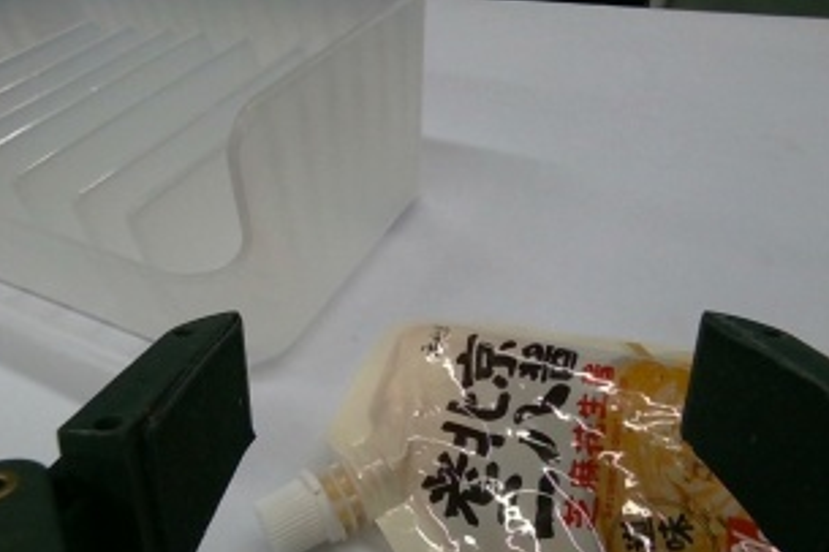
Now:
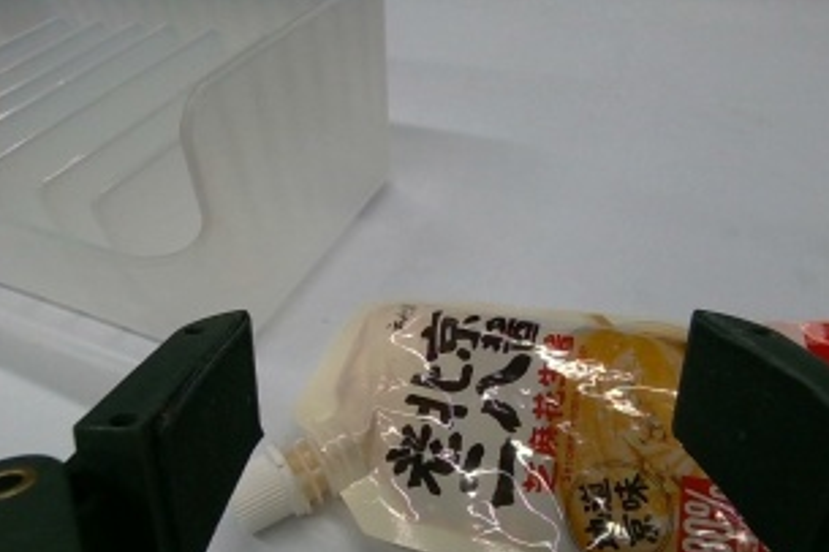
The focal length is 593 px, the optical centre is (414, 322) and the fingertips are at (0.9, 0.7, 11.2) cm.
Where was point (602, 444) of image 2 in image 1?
[644, 481]
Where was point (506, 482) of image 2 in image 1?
[546, 516]
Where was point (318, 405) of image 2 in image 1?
[351, 428]
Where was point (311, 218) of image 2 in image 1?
[344, 236]
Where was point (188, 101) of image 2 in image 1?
[237, 120]
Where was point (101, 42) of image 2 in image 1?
[133, 48]
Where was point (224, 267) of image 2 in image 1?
[261, 286]
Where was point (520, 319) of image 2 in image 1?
[558, 346]
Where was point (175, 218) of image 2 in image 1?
[212, 236]
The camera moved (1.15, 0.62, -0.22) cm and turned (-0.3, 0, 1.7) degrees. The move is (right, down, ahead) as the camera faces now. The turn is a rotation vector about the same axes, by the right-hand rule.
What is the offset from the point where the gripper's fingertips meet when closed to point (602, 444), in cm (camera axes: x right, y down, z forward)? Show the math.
Same point in image 1: (644, 481)
Lens distortion: small
Without the rotation = (644, 481) rotated by (0.3, 0, -1.7) degrees = (648, 471)
Parallax in x = 648 − 602 = 46 px
Pixels from centre = 648 − 414 = 234 px
Depth = (focal length × move right − pixels from centre × move ahead) ÷ parallax = (593 × 1.15 − 234 × (-0.22)) ÷ 46 = (681.95 − (-51.48)) ÷ 46 = 733.43 ÷ 46 = 15.9 cm
Right of the camera = (x − centre x) × depth ÷ focal length = (602 − 414) × 15.9 ÷ 593 = 5.0 cm
Down from the camera = (y − centre y) × depth ÷ focal length = (444 − 322) × 15.9 ÷ 593 = 3.3 cm
Offset = (right, down, depth) − fingertips = (5.0, 3.3, 15.9) − (0.9, 0.7, 11.2) = (4.1, 2.6, 4.7) cm
Would the fingertips close on that exact spot? no
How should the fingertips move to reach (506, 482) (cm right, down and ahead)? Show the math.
Same point in image 1: (546, 516)
Lens distortion: small
Without the rotation = (546, 516) rotated by (0.3, 0, -1.7) degrees = (551, 509)
Parallax in x = 551 − 506 = 45 px
Pixels from centre = 551 − 414 = 137 px
Depth = (focal length × move right − pixels from centre × move ahead) ÷ parallax = (593 × 1.15 − 137 × (-0.22)) ÷ 45 = (681.95 − (-30.14)) ÷ 45 = 712.09 ÷ 45 = 15.8 cm
Right of the camera = (x − centre x) × depth ÷ focal length = (506 − 414) × 15.8 ÷ 593 = 2.5 cm
Down from the camera = (y − centre y) × depth ÷ focal length = (482 − 322) × 15.8 ÷ 593 = 4.3 cm
Offset = (right, down, depth) − fingertips = (2.5, 4.3, 15.8) − (0.9, 0.7, 11.2) = (1.6, 3.6, 4.6) cm
Would the fingertips close on that exact spot? no
